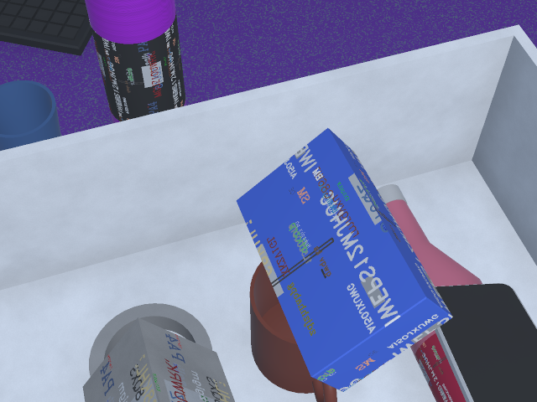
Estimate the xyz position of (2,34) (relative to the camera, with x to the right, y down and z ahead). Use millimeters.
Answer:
(-293, -183, 897)

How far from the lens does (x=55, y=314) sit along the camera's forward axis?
0.708m

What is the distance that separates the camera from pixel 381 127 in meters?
0.716

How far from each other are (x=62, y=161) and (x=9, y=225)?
0.083m

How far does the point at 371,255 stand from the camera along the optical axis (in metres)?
0.540

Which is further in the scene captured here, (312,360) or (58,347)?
(58,347)

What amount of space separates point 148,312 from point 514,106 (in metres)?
0.359

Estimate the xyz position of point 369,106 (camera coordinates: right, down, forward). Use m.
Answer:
(0.085, -0.080, 0.687)

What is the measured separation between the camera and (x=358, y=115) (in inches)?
27.20

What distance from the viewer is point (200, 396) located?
0.544 meters

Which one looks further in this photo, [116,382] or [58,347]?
[58,347]

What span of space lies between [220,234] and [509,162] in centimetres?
27.2

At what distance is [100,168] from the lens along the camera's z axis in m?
0.636

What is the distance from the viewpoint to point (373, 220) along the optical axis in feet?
1.805

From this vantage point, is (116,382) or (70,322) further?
(70,322)

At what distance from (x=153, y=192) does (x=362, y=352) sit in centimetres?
24.6

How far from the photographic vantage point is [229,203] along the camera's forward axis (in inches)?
28.79

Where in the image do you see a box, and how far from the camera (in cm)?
(339,263), 55.2 cm
